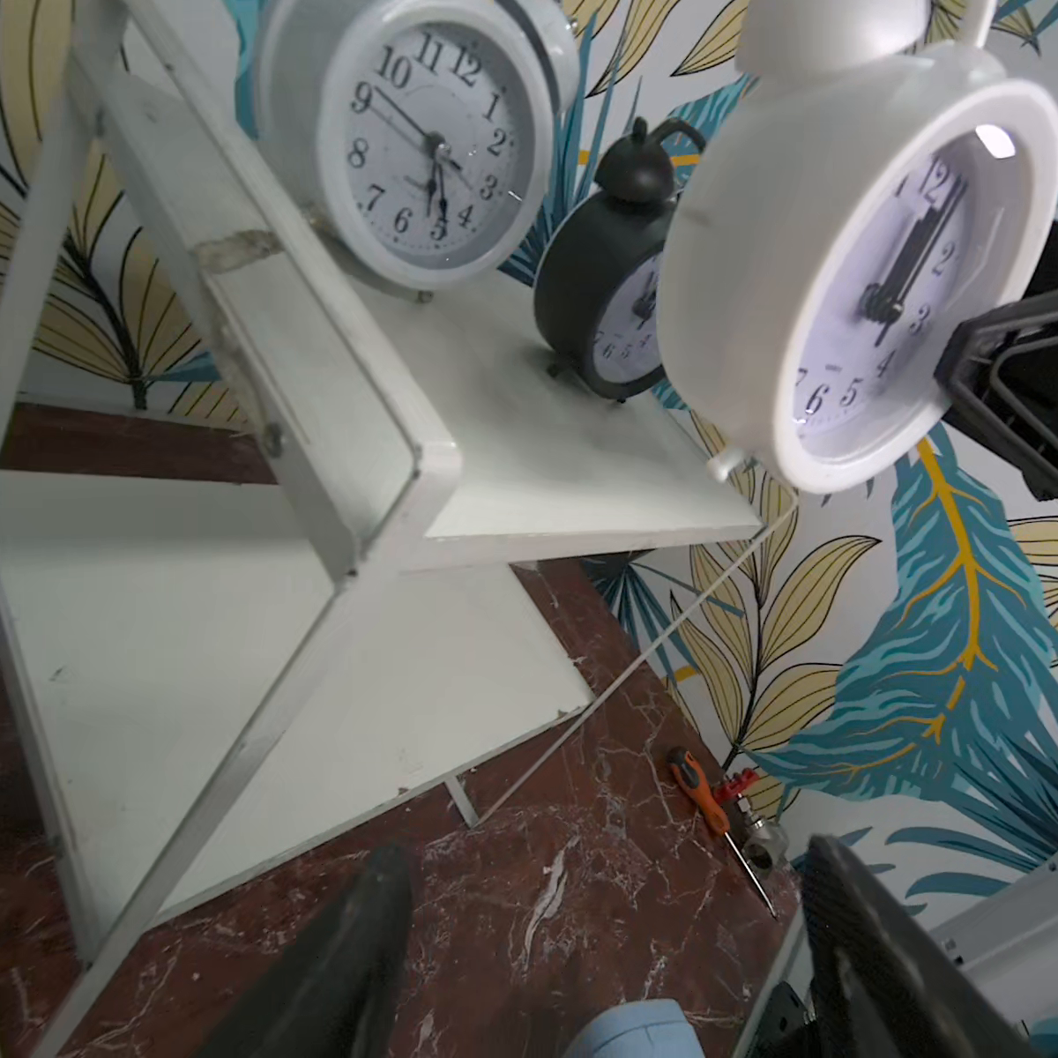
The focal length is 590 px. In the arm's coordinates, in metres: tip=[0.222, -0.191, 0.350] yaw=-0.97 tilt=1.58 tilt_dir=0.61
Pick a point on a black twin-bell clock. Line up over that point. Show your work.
Black twin-bell clock: pixel (602, 312)
Going straight down, the gripper lands: below the picture
Gap right in the picture: about -0.033 m
Gap up in the picture: about 0.207 m
Picture right, in the arm's axes = (cos(yaw), sin(yaw)) = (cos(-0.97), sin(-0.97)) = (0.565, -0.825)
Picture up, in the arm's axes = (-sin(yaw), cos(yaw)) = (0.825, 0.565)
Move = gap right * picture right + gap up * picture up = -0.033 * (0.565, -0.825) + 0.207 * (0.825, 0.565) = (0.152, 0.144) m
Target = tip + move = (0.222, -0.191) + (0.152, 0.144) = (0.374, -0.047) m
Distance to move = sqrt(0.152^2 + 0.144^2) = 0.209 m
Lined up to begin with (within 0.02 m)? 0.209 >= 0.02, so no
